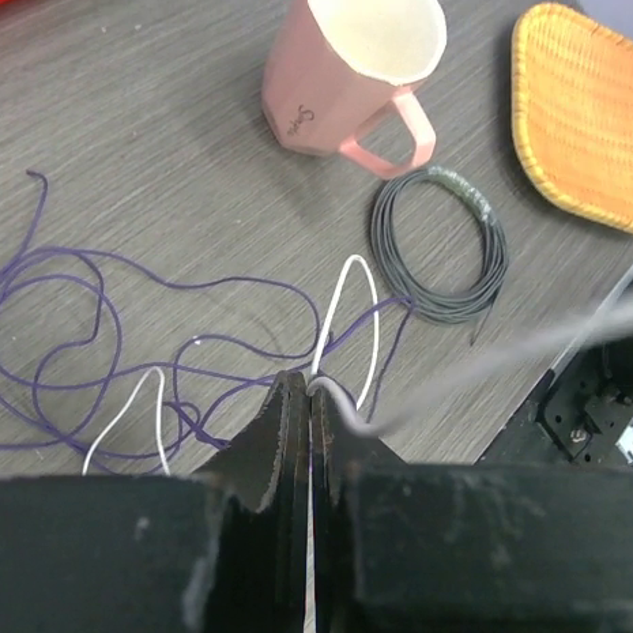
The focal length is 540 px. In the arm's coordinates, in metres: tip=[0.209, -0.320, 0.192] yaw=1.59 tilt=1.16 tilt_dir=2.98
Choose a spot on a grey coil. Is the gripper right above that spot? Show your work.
Grey coil: at (449, 185)
Where the gripper would land: (194, 424)
Error right in the picture ≈ 0.182 m
Error up in the picture ≈ 0.183 m
Picture right, in the arm's axes = (cos(yaw), sin(yaw)) = (cos(1.59), sin(1.59)) = (-0.019, 1.000)
Picture up, in the arm's axes = (-sin(yaw), cos(yaw)) = (-1.000, -0.019)
Move = error right · picture right + error up · picture up = 0.182 · (-0.019, 1.000) + 0.183 · (-1.000, -0.019) = (-0.186, 0.179) m
Goal = tip + move = (0.209, -0.320) + (-0.186, 0.179) = (0.023, -0.141) m
Length of the move = √((-0.186)² + 0.179²) = 0.258 m
Lined up (within 0.02 m)? 0.258 ≥ 0.02, so no
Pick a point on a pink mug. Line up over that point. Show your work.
Pink mug: at (346, 75)
Where the gripper would land: (194, 424)
Error right in the picture ≈ 0.047 m
Error up in the picture ≈ 0.168 m
Picture right, in the arm's axes = (cos(yaw), sin(yaw)) = (cos(1.59), sin(1.59)) = (-0.019, 1.000)
Picture up, in the arm's axes = (-sin(yaw), cos(yaw)) = (-1.000, -0.019)
Move = error right · picture right + error up · picture up = 0.047 · (-0.019, 1.000) + 0.168 · (-1.000, -0.019) = (-0.169, 0.044) m
Goal = tip + move = (0.209, -0.320) + (-0.169, 0.044) = (0.040, -0.276) m
Length of the move = √((-0.169)² + 0.044²) = 0.175 m
Lined up already (within 0.02 m)? 0.175 ≥ 0.02, so no
